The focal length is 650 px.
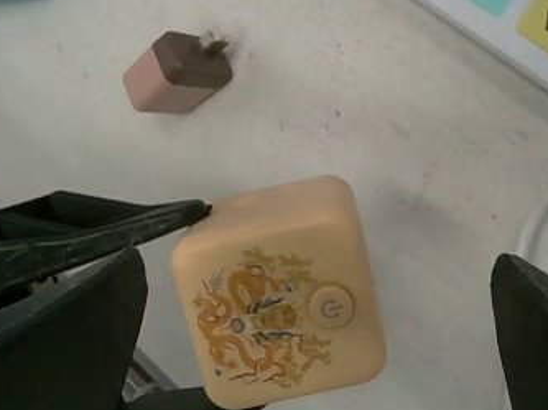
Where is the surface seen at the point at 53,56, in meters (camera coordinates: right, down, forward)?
(-0.155, -0.105, 0.473)

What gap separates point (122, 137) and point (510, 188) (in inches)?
10.17

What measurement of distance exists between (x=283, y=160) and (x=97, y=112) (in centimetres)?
15.9

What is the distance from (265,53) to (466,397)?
0.684ft

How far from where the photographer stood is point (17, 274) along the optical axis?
199 mm

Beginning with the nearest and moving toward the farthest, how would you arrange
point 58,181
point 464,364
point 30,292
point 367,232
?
point 30,292 → point 464,364 → point 367,232 → point 58,181

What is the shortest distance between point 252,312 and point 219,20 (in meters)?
0.234

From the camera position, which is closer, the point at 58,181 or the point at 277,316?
the point at 277,316

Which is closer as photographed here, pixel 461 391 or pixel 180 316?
pixel 461 391

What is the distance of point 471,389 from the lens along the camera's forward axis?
0.297 metres

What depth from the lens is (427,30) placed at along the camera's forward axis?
0.983 feet

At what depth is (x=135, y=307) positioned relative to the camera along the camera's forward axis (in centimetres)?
15.1

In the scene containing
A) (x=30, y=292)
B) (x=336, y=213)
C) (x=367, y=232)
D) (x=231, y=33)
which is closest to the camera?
(x=336, y=213)

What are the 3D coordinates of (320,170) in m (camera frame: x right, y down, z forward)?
(0.025, -0.018, 0.341)

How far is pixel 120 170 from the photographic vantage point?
437 millimetres

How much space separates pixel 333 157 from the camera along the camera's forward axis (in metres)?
0.336

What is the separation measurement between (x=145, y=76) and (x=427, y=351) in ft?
0.678

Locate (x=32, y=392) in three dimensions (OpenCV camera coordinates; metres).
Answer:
(-0.036, 0.028, 0.102)

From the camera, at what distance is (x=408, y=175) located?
31.0 centimetres

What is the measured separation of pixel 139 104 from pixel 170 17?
72mm

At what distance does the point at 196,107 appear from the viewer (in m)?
0.392

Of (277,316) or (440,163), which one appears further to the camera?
(440,163)

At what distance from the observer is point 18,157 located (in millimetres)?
506
